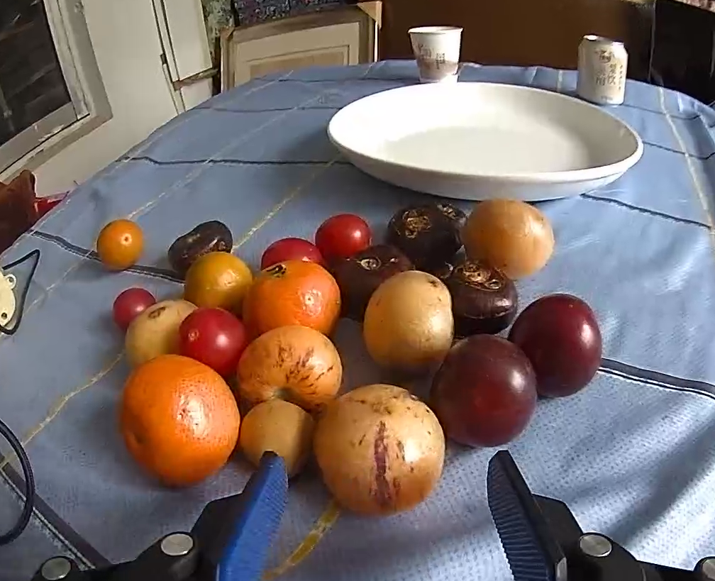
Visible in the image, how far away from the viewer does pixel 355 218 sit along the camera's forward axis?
24.0 centimetres

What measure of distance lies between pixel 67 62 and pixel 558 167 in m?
1.54

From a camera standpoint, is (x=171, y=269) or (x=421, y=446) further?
(x=171, y=269)

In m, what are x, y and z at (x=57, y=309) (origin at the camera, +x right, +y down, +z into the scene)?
(-0.227, 0.006, 0.274)

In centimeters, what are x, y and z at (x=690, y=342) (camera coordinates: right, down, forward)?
(16.5, 2.0, 17.0)

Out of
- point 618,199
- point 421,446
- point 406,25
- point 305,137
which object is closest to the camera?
point 421,446

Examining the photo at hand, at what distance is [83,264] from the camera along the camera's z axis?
32.0 cm

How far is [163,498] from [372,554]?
0.08 metres

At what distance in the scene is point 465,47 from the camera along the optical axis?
47.81 inches

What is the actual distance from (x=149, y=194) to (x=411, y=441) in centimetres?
38.7

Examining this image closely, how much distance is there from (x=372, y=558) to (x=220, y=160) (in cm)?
41.3

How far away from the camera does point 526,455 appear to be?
14.4 centimetres

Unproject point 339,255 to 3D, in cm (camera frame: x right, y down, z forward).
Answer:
(-1.0, -1.9, 23.4)

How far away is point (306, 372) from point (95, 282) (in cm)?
23.0

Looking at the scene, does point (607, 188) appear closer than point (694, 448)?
No

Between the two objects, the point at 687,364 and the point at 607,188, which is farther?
the point at 607,188

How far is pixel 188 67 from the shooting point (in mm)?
1461

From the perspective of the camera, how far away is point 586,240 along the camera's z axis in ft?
0.80

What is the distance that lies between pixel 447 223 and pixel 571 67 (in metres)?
1.23

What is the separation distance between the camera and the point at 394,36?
1.29m

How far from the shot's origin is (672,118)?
1.443 ft

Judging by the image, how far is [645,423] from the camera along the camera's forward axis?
0.14 m

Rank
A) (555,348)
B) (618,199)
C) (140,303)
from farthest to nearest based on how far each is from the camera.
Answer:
(618,199), (140,303), (555,348)
